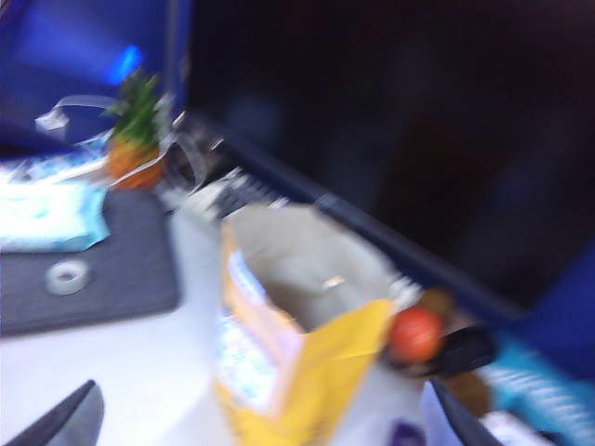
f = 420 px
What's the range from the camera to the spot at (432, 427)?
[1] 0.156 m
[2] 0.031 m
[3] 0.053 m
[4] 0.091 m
4
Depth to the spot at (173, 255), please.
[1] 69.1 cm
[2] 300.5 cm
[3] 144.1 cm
1
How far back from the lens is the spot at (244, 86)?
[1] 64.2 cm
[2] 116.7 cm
1
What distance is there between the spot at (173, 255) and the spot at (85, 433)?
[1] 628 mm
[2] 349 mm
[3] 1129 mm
1
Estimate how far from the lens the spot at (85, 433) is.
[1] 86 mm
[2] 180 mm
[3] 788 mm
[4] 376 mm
1
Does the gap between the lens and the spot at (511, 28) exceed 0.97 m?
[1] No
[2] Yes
1
